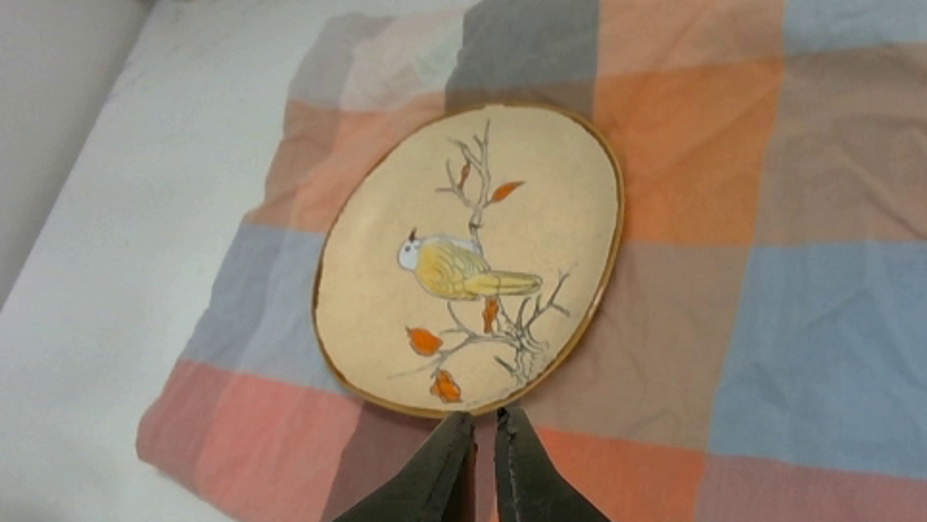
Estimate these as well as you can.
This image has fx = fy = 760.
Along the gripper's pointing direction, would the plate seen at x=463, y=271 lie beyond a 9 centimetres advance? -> Yes
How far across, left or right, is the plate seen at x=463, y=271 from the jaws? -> Left: 0.8 inches
